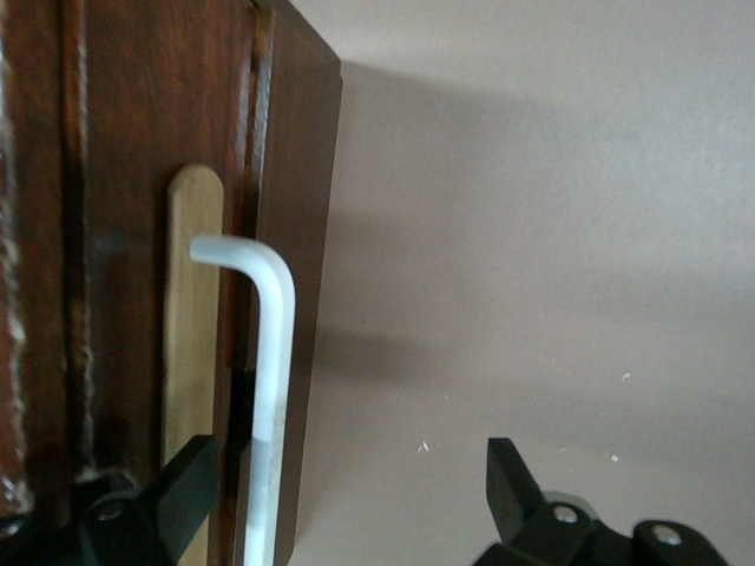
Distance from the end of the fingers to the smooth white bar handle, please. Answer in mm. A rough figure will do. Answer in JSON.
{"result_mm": 82}
